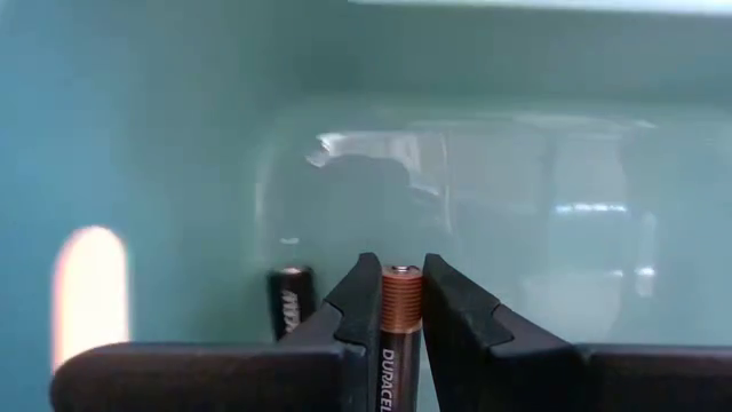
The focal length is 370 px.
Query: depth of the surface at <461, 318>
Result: 7 cm from the camera.
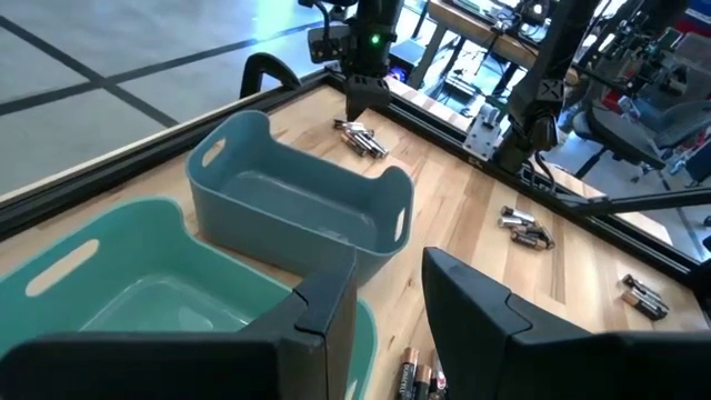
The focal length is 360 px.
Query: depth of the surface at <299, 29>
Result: 331 cm from the camera.
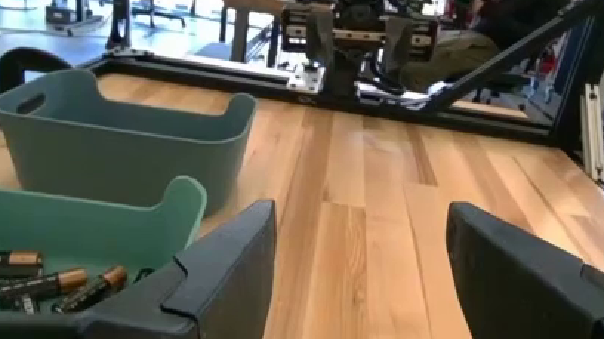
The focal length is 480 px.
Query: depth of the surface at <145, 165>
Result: 38 cm from the camera.
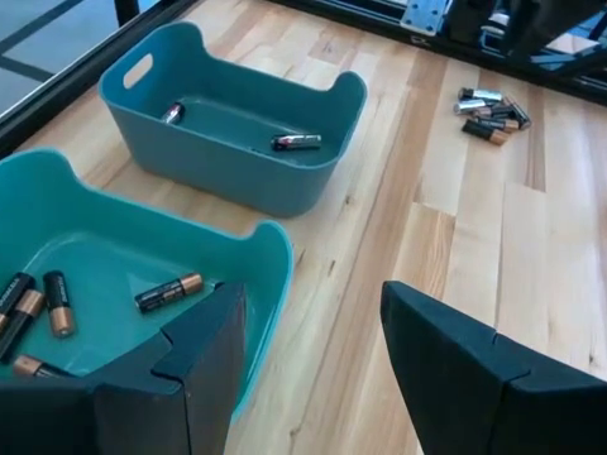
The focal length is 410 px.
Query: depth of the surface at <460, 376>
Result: 7 cm from the camera.
